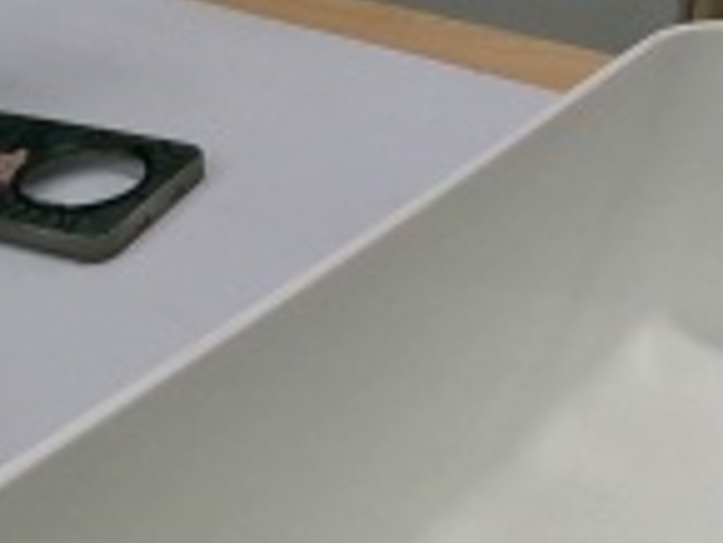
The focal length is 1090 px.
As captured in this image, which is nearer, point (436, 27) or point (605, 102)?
point (605, 102)

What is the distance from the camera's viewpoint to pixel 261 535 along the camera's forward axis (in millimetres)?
207

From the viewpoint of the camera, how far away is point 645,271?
0.317 m

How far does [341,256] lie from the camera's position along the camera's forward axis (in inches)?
7.88

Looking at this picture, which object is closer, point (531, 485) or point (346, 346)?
point (346, 346)

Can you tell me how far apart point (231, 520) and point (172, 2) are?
47.4 centimetres

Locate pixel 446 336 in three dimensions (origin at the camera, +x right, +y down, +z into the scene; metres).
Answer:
(0.018, 0.014, 0.241)

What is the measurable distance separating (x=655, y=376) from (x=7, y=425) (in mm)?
185

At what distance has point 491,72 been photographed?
548 millimetres

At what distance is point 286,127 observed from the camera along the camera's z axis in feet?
1.533

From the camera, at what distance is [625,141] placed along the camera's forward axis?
28.2 centimetres

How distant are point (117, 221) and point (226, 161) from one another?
0.072 meters

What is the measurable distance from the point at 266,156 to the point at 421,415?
222 millimetres

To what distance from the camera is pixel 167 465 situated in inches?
7.03

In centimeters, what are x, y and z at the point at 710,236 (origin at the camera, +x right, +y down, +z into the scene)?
(9.5, -1.0, 31.1)

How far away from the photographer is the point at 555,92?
0.520m

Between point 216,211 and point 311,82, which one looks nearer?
point 216,211

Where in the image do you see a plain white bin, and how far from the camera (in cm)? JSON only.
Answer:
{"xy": [491, 505], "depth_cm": 27.2}
